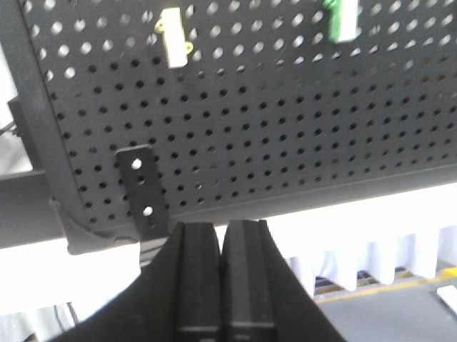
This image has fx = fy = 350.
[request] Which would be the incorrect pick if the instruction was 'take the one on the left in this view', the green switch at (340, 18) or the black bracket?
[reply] the green switch
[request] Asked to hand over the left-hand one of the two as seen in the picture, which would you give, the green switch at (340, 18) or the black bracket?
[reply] the black bracket
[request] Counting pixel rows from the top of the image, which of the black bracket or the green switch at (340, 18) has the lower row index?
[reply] the green switch
